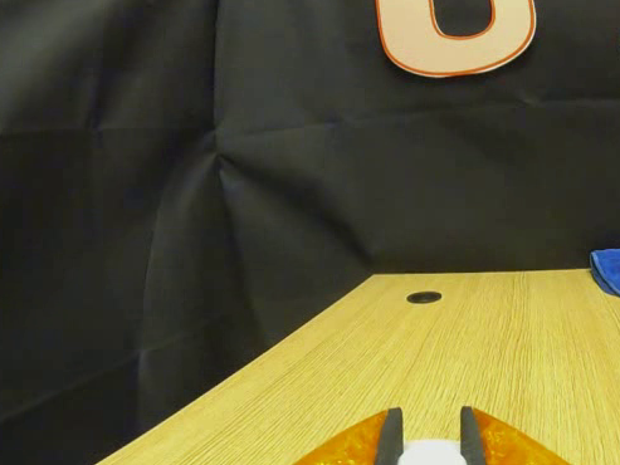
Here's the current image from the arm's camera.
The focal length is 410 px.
I need the actual distance from point (x=406, y=184) to point (x=137, y=201), not the on-screen one.
a: 119.6cm
b: 28.4cm
c: 45.8cm
d: 74.0cm
c
I need the actual distance from point (x=293, y=131) to point (x=469, y=133), not the on-screen one.
a: 31.8cm
b: 62.3cm
c: 122.1cm
d: 239.0cm
a
I need the actual distance from point (x=527, y=78) to point (x=278, y=15), not the on-screen one.
a: 76.5cm
b: 30.0cm
c: 47.9cm
d: 122.2cm
c
